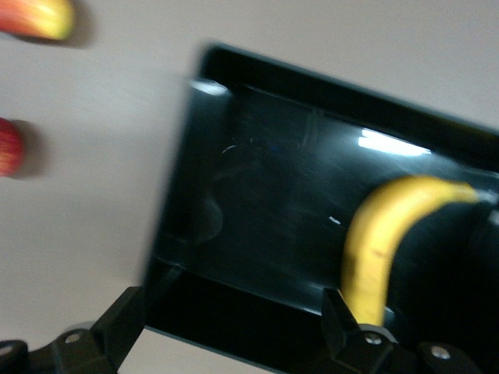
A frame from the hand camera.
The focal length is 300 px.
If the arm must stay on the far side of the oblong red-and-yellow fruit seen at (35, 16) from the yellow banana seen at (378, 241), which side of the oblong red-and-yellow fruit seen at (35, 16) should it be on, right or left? left
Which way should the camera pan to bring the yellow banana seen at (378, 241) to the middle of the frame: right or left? right
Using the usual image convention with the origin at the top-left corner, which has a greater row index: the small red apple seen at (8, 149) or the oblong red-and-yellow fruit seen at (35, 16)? the small red apple
